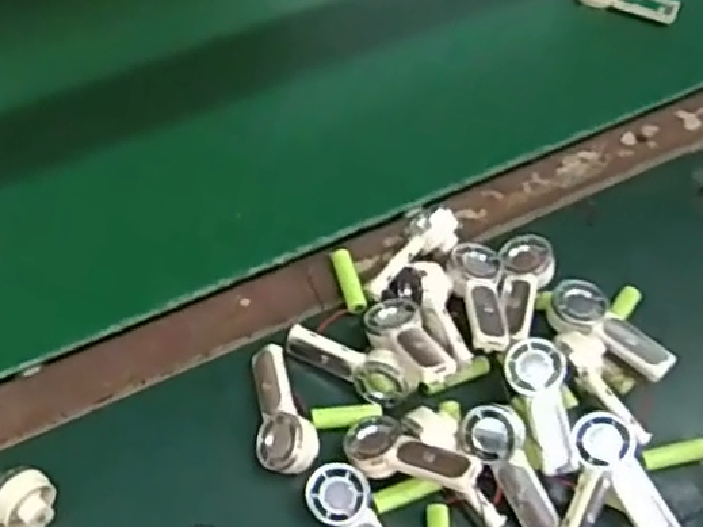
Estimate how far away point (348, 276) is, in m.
0.639
